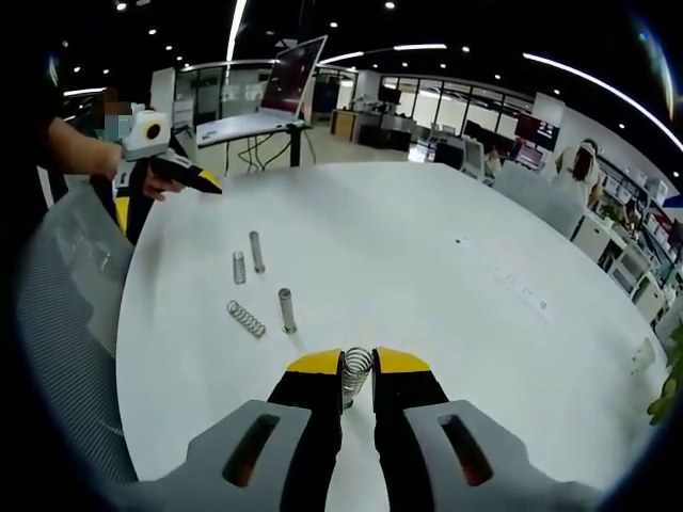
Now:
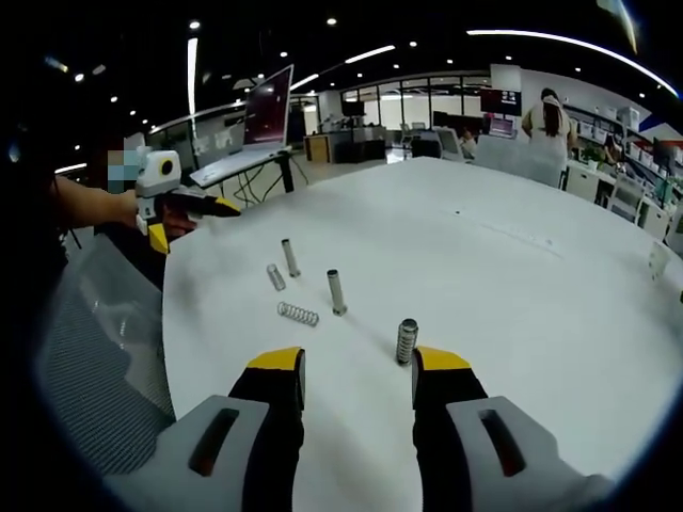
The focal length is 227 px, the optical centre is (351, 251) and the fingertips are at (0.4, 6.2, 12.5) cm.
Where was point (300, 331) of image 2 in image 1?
[245, 338]
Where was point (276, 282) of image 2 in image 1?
[238, 273]
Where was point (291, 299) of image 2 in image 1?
[245, 300]
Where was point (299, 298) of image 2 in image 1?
[254, 299]
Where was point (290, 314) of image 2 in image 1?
[239, 316]
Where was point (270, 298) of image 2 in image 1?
[226, 290]
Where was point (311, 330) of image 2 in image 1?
[255, 340]
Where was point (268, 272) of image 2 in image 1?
[233, 259]
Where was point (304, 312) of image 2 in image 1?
[253, 319]
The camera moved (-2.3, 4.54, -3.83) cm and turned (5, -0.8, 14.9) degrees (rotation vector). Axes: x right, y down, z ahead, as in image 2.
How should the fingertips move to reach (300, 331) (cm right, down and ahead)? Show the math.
In image 1: (245, 338)
Lens distortion: too large to triangulate
Depth by eye ≈ 23.5 cm
Right of the camera ≈ -5.6 cm
Down from the camera ≈ 8.8 cm
Offset = (right, down, depth) − fingertips = (-5.6, 8.8, 23.5) − (0.4, 6.2, 12.5) = (-6.0, 2.6, 11.0) cm
Is that point where the fingertips would close? no
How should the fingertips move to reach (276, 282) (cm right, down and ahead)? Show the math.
In image 1: (238, 273)
Lens distortion: too large to triangulate
Depth by eye ≈ 30.0 cm
Right of the camera ≈ -10.3 cm
Down from the camera ≈ 4.2 cm
Offset = (right, down, depth) − fingertips = (-10.3, 4.2, 30.0) − (0.4, 6.2, 12.5) = (-10.7, -2.0, 17.5) cm
Is that point where the fingertips would close? no
